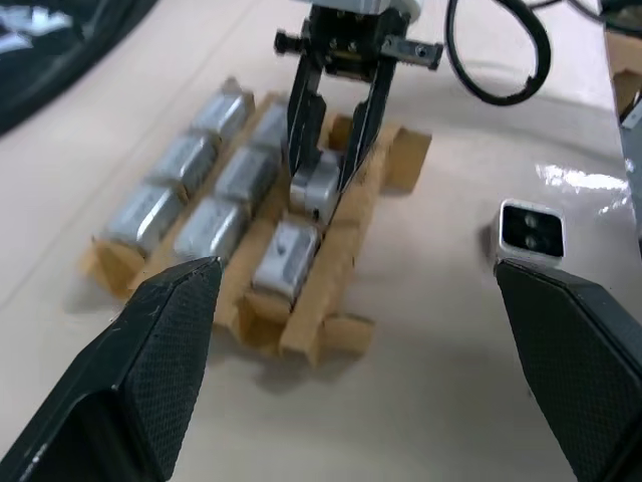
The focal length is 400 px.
**Depth reading at point (162, 202)?**
0.23 meters

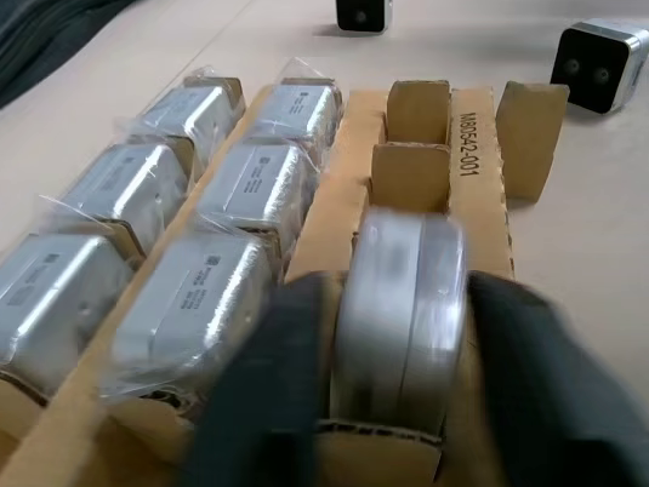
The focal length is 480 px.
**Depth reading at point (235, 281)?**
0.11 meters

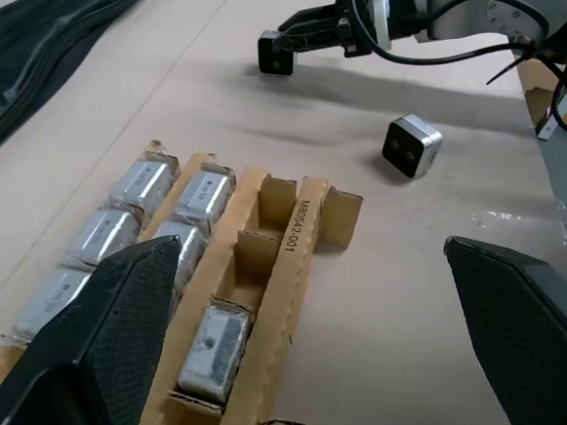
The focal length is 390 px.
**Depth reading at point (221, 115)?**
0.38 meters

